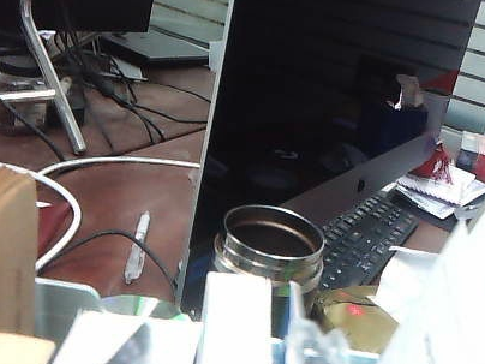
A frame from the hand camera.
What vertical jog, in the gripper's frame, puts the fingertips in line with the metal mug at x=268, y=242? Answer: down by 195mm
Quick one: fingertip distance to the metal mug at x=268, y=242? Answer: 316mm
